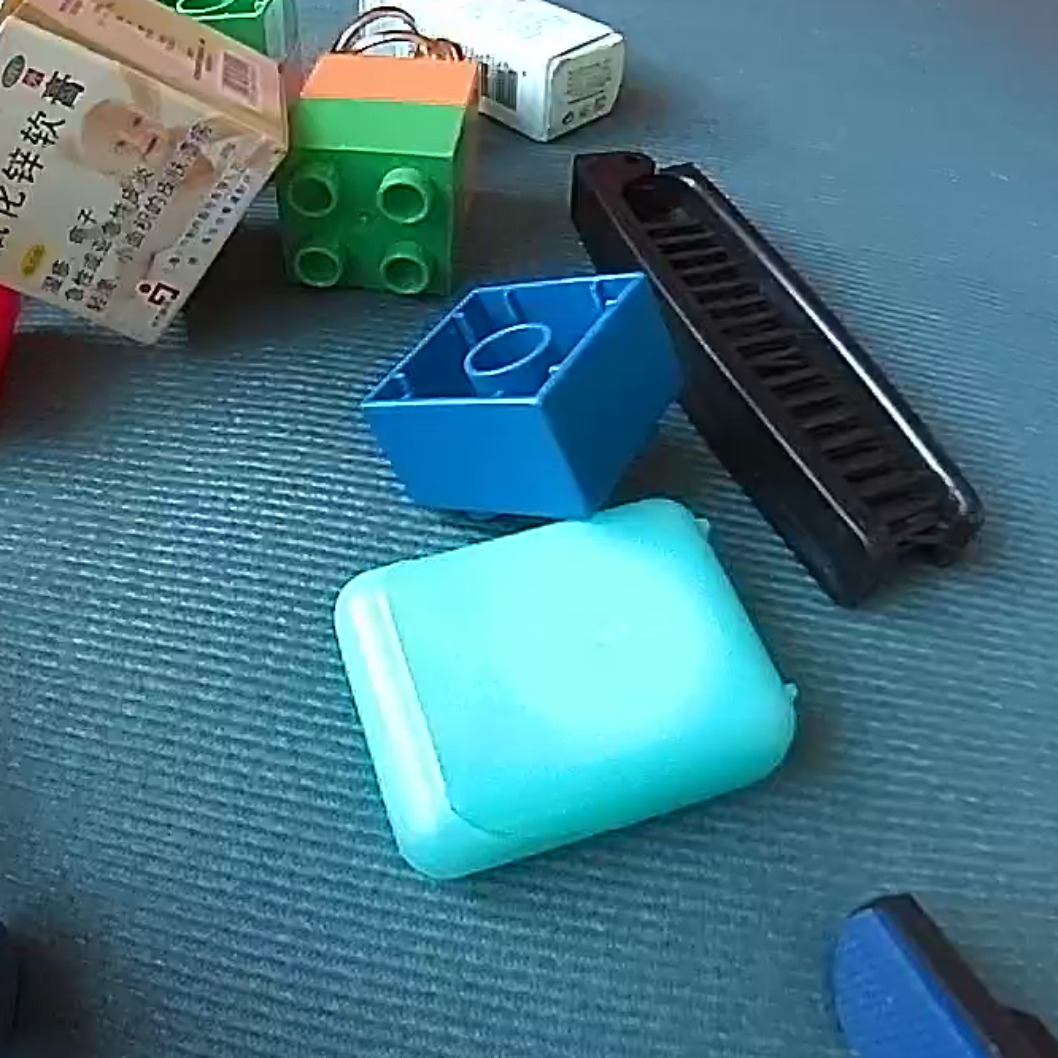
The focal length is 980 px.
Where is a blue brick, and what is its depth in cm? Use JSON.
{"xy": [505, 437], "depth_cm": 11.8}
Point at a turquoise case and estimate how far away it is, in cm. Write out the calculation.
Location: (559, 682)
Opposite edges: (368, 737), (750, 624)
Apparent size = √((750 - 368)² + (737 - 624)²) = 398 px
True size ≈ 4.7 cm
Depth = focal length × true size / apparent size = 980 × 4.7 / 398 = 11.6 cm
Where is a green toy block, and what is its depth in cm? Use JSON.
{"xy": [374, 180], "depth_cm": 15.0}
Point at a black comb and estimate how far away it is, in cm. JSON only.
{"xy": [788, 402], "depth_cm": 13.7}
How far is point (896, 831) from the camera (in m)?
0.114
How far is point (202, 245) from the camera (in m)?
0.142
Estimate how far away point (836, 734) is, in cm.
12.1
